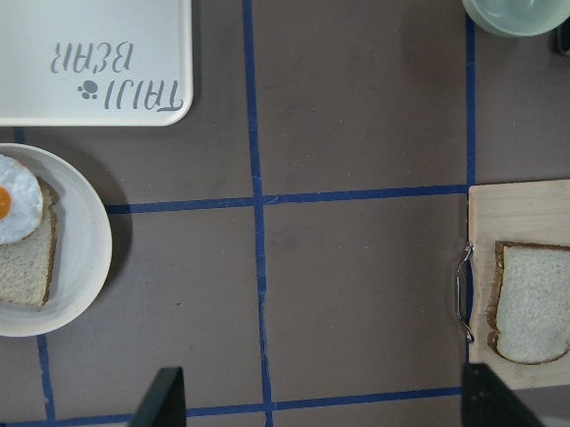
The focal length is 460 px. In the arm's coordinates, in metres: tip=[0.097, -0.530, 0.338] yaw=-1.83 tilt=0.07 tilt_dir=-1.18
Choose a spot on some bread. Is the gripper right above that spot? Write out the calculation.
Bread: pixel (542, 279)
Going straight down, the gripper lands at: (280, 242)
Error right in the picture ≈ 0.285 m
Error up in the picture ≈ -0.048 m
Picture right, in the arm's axes = (cos(yaw), sin(yaw)) = (cos(-1.83), sin(-1.83)) = (-0.256, -0.967)
Picture up, in the arm's axes = (-sin(yaw), cos(yaw)) = (0.967, -0.256)
Move = error right × picture right + error up × picture up = 0.285 × (-0.256, -0.967) + (-0.048) × (0.967, -0.256) = (-0.119, -0.263) m
New position = tip + move = (0.097, -0.530) + (-0.119, -0.263) = (-0.022, -0.793) m
Length of the move = √((-0.119)² + (-0.263)²) = 0.289 m
Lined up (within 0.02 m)? 0.289 ≥ 0.02, so no
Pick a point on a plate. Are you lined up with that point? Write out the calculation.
Plate: pixel (84, 232)
Going straight down, the gripper lands at: (280, 242)
Error right in the picture ≈ -0.209 m
Error up in the picture ≈ 0.018 m
Picture right, in the arm's axes = (cos(yaw), sin(yaw)) = (cos(-1.83), sin(-1.83)) = (-0.256, -0.967)
Picture up, in the arm's axes = (-sin(yaw), cos(yaw)) = (0.967, -0.256)
Move = error right × picture right + error up × picture up = -0.209 × (-0.256, -0.967) + 0.018 × (0.967, -0.256) = (0.071, 0.197) m
New position = tip + move = (0.097, -0.530) + (0.071, 0.197) = (0.168, -0.333) m
Length of the move = √(0.071² + 0.197²) = 0.209 m
Lined up (within 0.02 m)? 0.209 ≥ 0.02, so no
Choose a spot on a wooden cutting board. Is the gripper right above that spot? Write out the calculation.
Wooden cutting board: pixel (553, 212)
Going straight down, the gripper lands at: (280, 242)
Error right in the picture ≈ 0.302 m
Error up in the picture ≈ 0.024 m
Picture right, in the arm's axes = (cos(yaw), sin(yaw)) = (cos(-1.83), sin(-1.83)) = (-0.256, -0.967)
Picture up, in the arm's axes = (-sin(yaw), cos(yaw)) = (0.967, -0.256)
Move = error right × picture right + error up × picture up = 0.302 × (-0.256, -0.967) + 0.024 × (0.967, -0.256) = (-0.054, -0.298) m
New position = tip + move = (0.097, -0.530) + (-0.054, -0.298) = (0.043, -0.828) m
Length of the move = √((-0.054)² + (-0.298)²) = 0.303 m
Lined up (within 0.02 m)? 0.303 ≥ 0.02, so no
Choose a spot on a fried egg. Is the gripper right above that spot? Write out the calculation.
Fried egg: pixel (7, 199)
Going straight down, the gripper lands at: (280, 242)
Error right in the picture ≈ -0.272 m
Error up in the picture ≈ 0.055 m
Picture right, in the arm's axes = (cos(yaw), sin(yaw)) = (cos(-1.83), sin(-1.83)) = (-0.256, -0.967)
Picture up, in the arm's axes = (-sin(yaw), cos(yaw)) = (0.967, -0.256)
Move = error right × picture right + error up × picture up = -0.272 × (-0.256, -0.967) + 0.055 × (0.967, -0.256) = (0.123, 0.249) m
New position = tip + move = (0.097, -0.530) + (0.123, 0.249) = (0.220, -0.281) m
Length of the move = √(0.123² + 0.249²) = 0.278 m
Lined up (within 0.02 m)? 0.278 ≥ 0.02, so no
